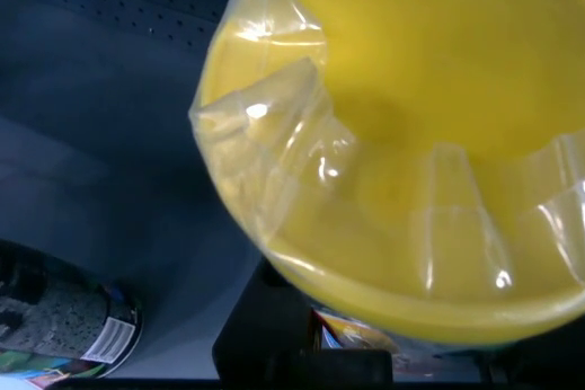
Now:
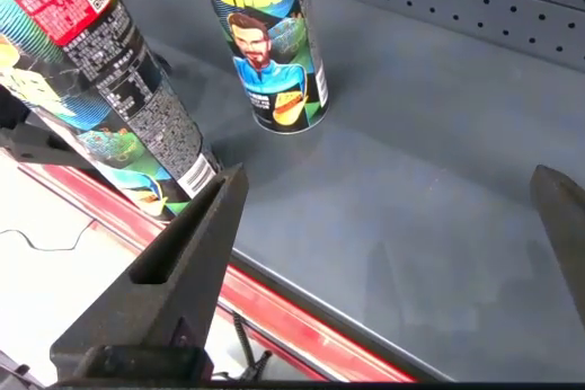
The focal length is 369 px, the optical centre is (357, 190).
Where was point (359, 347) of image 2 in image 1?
out of view
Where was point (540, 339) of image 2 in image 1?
out of view
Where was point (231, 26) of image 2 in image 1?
moved
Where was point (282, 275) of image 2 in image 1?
out of view
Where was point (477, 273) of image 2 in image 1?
out of view
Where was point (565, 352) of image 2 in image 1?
out of view
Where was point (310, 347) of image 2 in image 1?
out of view
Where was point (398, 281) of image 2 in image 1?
out of view
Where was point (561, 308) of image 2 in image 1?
out of view
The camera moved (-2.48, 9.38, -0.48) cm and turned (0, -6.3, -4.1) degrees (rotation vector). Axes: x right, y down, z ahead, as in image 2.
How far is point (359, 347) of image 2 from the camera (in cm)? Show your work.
Match in image 1: out of view, so can't triangulate
Estimated depth ~ 20.4 cm
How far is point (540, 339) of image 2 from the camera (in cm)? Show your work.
Match in image 1: out of view, so can't triangulate
Estimated depth ~ 20.1 cm
